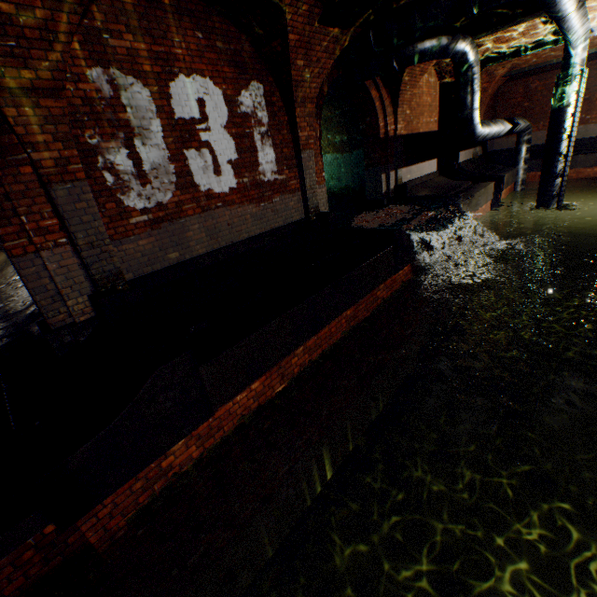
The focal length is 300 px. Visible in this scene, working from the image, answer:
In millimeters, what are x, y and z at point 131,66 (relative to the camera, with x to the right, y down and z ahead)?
(-2501, -3482, 4484)

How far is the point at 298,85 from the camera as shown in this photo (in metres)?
6.34

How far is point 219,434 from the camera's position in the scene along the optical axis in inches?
158

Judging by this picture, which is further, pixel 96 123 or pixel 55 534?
pixel 96 123

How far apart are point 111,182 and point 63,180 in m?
0.67

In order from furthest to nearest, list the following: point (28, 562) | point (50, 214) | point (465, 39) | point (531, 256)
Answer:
point (531, 256)
point (465, 39)
point (50, 214)
point (28, 562)

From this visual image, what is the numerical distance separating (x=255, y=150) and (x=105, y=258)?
12.2 feet

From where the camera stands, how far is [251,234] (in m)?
6.63

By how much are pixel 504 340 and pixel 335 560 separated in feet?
30.5

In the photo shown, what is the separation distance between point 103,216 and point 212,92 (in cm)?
302

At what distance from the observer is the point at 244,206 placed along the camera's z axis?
6383 millimetres

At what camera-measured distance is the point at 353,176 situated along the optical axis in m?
11.9

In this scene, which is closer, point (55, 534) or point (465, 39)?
point (55, 534)

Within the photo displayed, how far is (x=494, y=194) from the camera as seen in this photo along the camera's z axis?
516 inches

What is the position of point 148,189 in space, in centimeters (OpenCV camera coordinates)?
(-248, -180, 494)

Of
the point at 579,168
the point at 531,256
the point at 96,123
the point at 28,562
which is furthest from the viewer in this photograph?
the point at 579,168

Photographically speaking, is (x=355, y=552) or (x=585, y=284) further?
(x=585, y=284)

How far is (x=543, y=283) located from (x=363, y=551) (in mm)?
13154

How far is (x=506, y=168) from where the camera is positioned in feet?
52.5

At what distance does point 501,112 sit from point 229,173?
861 inches

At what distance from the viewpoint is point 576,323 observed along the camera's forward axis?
429 inches

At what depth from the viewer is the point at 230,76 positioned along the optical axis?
566 cm

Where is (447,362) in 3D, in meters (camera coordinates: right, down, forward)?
(4.89, 2.10, 9.80)
